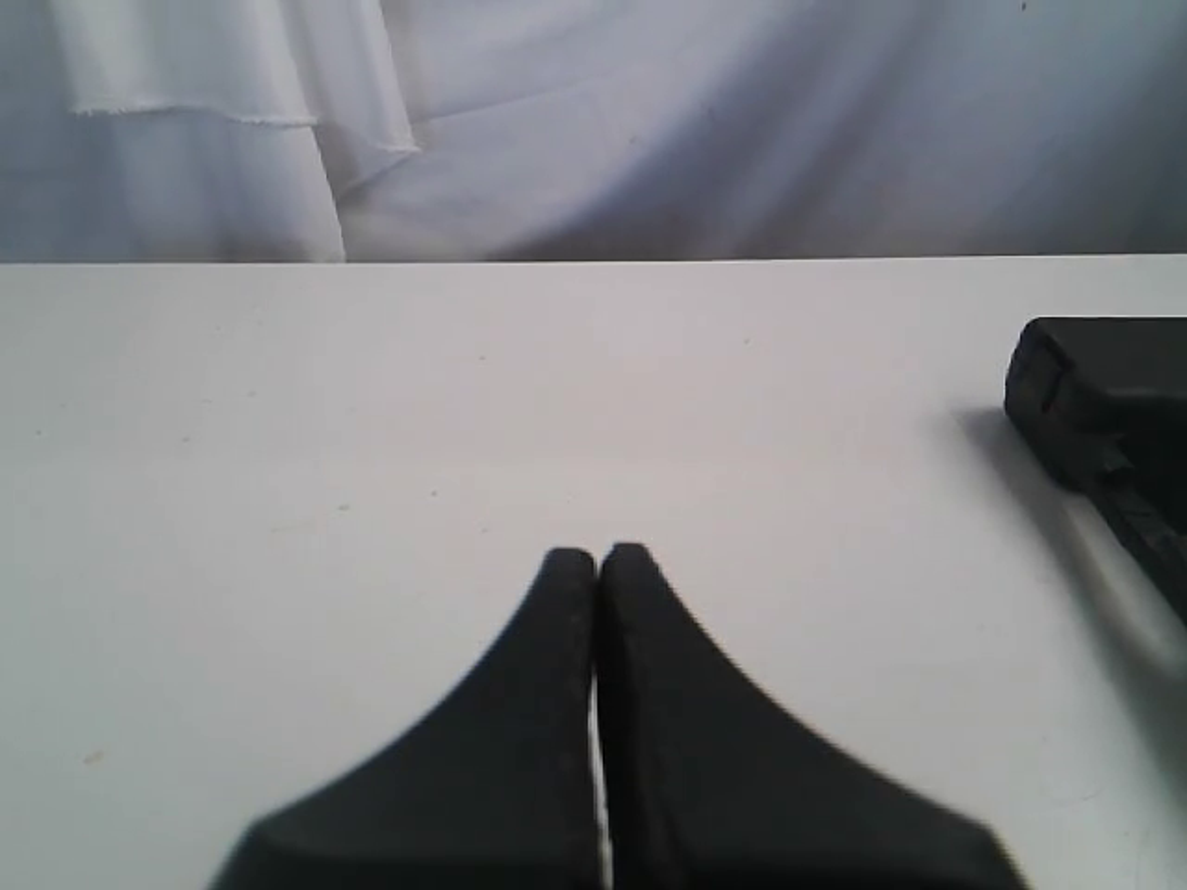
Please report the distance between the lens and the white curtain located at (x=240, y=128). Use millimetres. 801 mm.
